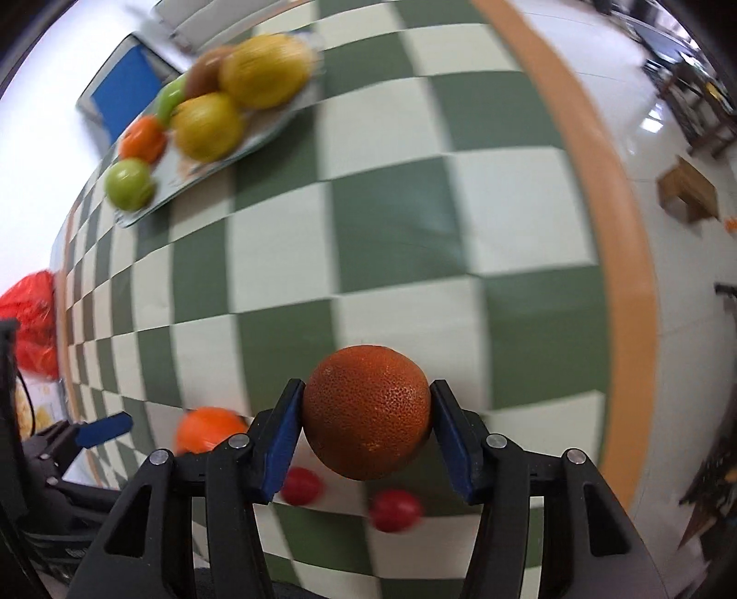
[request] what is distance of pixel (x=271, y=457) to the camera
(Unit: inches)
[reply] 2.8
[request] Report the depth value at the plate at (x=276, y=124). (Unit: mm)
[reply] 147
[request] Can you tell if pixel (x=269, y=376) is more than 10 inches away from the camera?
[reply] No.
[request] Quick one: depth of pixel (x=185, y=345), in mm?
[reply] 200
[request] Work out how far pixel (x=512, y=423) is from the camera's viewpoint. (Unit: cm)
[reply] 13.4
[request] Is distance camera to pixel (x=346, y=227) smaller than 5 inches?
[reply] No.
